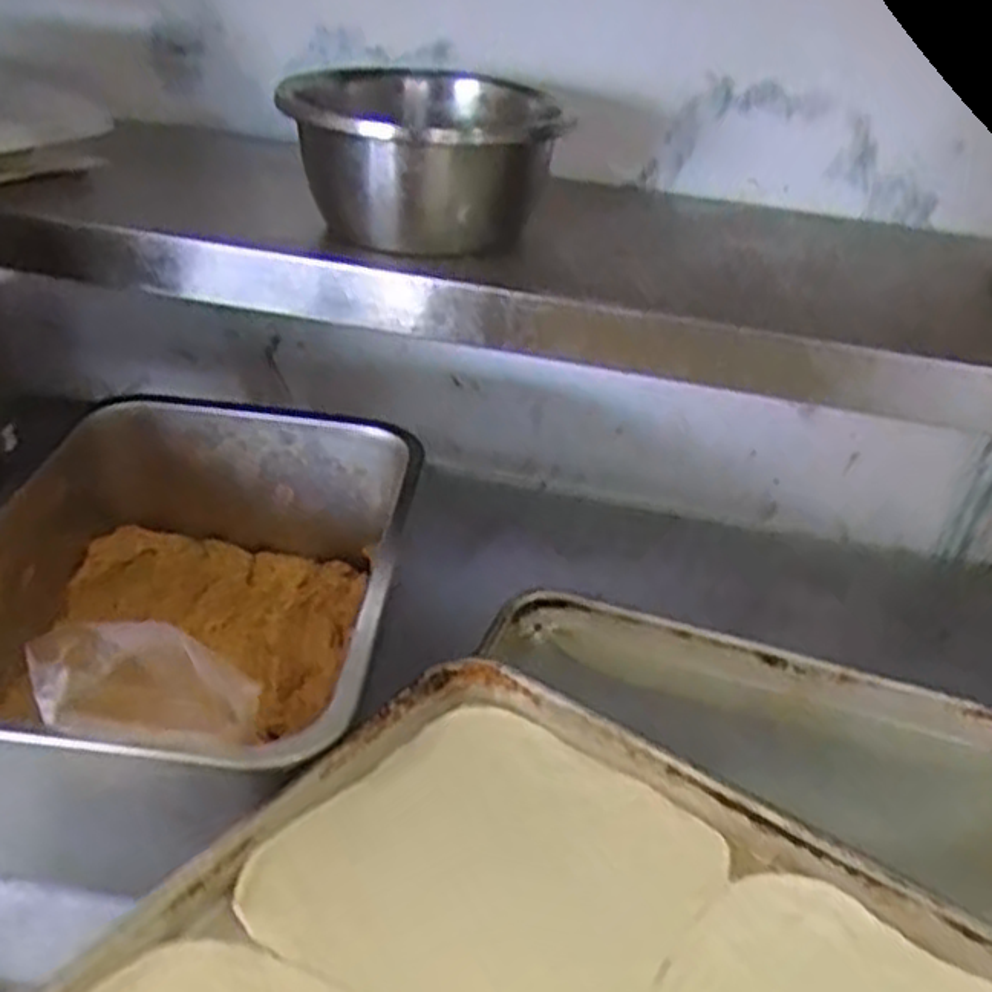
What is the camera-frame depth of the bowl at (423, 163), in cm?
74.3
